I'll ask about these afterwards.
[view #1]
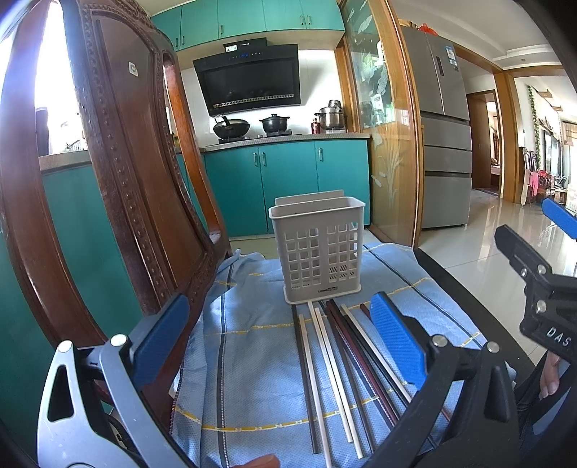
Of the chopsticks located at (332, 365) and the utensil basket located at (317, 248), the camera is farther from the utensil basket.
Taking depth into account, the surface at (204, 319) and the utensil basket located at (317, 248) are 213 mm apart.
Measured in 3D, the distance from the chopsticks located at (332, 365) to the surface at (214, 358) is 149 mm.
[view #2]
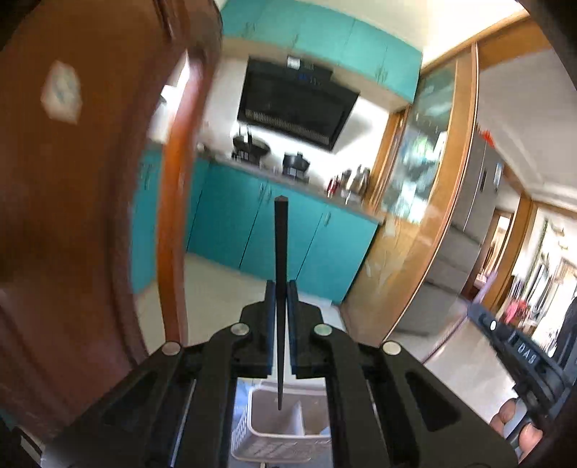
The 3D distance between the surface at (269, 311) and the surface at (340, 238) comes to 1435 mm.
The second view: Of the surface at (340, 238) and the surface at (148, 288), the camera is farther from the surface at (340, 238).
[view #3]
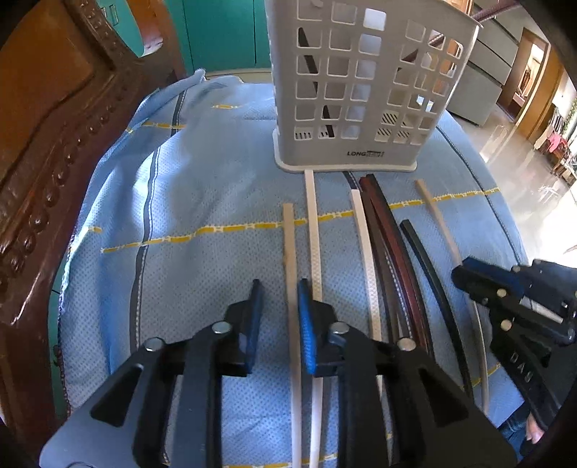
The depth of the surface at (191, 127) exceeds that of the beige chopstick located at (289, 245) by 52 mm.
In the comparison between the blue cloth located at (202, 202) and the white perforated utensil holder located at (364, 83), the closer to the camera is the white perforated utensil holder.
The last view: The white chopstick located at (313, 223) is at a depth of 146 mm.
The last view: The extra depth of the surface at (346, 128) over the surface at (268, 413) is 47 mm.
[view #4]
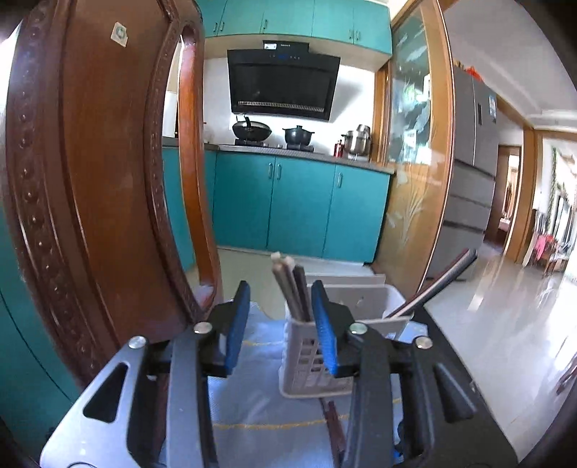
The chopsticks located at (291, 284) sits 163 mm from the camera.
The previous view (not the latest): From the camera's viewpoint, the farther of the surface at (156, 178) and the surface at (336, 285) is the surface at (156, 178).
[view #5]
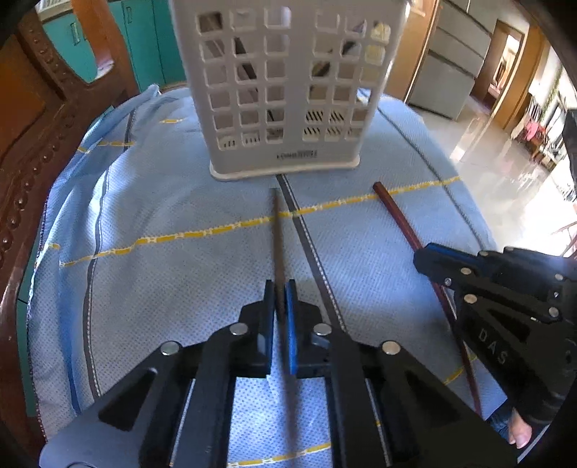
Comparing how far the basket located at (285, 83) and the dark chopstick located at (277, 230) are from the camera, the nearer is the basket.
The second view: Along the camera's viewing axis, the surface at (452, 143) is 834 mm out.
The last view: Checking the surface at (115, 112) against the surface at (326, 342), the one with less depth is the surface at (326, 342).
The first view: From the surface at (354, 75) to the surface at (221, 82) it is 1123 mm.
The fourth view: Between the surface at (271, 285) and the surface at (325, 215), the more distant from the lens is the surface at (325, 215).
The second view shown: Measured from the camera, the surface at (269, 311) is 95 mm away.
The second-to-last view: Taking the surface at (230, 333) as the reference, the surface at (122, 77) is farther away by 36 mm.
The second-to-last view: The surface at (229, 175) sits 1444 mm from the camera.
